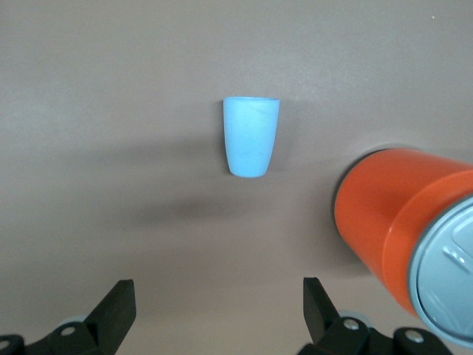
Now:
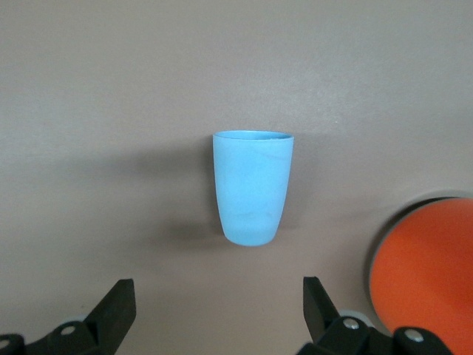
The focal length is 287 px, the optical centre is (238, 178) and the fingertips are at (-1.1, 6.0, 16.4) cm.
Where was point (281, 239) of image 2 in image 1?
[271, 177]
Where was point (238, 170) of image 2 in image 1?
[241, 121]
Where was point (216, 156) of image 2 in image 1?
[225, 113]
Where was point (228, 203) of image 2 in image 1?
[233, 145]
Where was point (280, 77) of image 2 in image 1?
[271, 57]
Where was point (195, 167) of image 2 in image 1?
[209, 124]
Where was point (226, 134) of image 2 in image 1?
[232, 97]
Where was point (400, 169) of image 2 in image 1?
[359, 127]
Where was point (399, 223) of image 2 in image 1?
[356, 167]
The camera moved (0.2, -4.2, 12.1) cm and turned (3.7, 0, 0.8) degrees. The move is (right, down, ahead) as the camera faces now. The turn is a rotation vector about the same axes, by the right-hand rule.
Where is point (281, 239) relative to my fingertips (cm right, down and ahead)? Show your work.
In image 1: (271, 177)
Lens distortion: small
Without the rotation = (271, 177) rotated by (-3.7, 0, -0.8) degrees = (271, 195)
Disparity in y = 195 − 239 = -44 px
Pixels from centre = 195 − 178 = 17 px
Depth = (focal length × move down − pixels from centre × move ahead) / disparity = (287 × (-4.2) − 17 × 12.1) / (-44) = (-1205.4 − 205.7) / (-44) = -1411.1 / (-44) = 32.1 cm
Right of the camera = (x − centre x) × depth / focal length = (281 − 238) × 32.1 / 287 = 4.8 cm
Down from the camera = (y − centre y) × depth / focal length = (239 − 178) × 32.1 / 287 = 6.8 cm
Offset = (right, down, depth) − fingertips = (4.8, 6.8, 32.1) − (-1.1, 6.0, 16.4) = (5.9, 0.8, 15.7) cm
Between the fingers? no
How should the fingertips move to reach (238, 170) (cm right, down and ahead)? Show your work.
In image 1: (241, 121)
Lens distortion: small
Without the rotation = (241, 121) rotated by (-3.7, 0, -0.8) degrees = (240, 140)
Disparity in y = 140 − 170 = -30 px
Pixels from centre = 140 − 178 = -38 px
Depth = (focal length × move down − pixels from centre × move ahead) / disparity = (287 × (-4.2) − (-38) × 12.1) / (-30) = (-1205.4 − (-459.8)) / (-30) = -745.6 / (-30) = 24.9 cm
Right of the camera = (x − centre x) × depth / focal length = (238 − 238) × 24.9 / 287 = 0.0 cm
Down from the camera = (y − centre y) × depth / focal length = (170 − 178) × 24.9 / 287 = -0.7 cm
Offset = (right, down, depth) − fingertips = (0.0, -0.7, 24.9) − (-1.1, 6.0, 16.4) = (1.1, -6.7, 8.5) cm
Between the fingers? no
